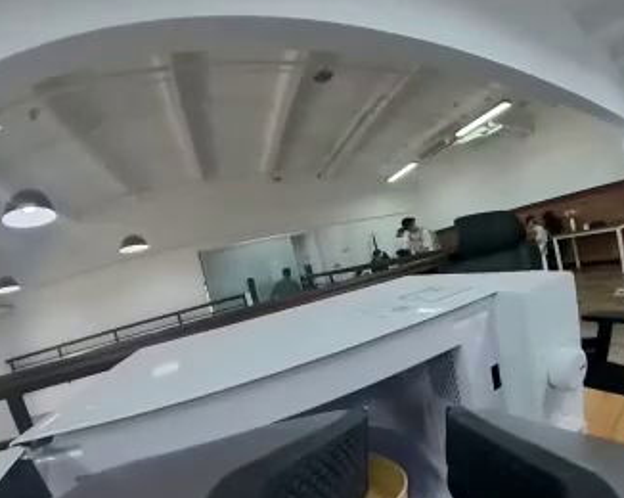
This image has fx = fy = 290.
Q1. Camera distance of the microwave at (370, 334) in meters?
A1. 0.19 m or so.

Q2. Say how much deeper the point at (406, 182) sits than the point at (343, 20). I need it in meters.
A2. Looks like 4.43 m.

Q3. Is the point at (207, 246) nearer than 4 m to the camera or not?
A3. No

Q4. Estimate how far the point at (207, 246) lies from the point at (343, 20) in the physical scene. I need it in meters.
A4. I get 5.16 m.

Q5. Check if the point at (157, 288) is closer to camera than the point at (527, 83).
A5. No

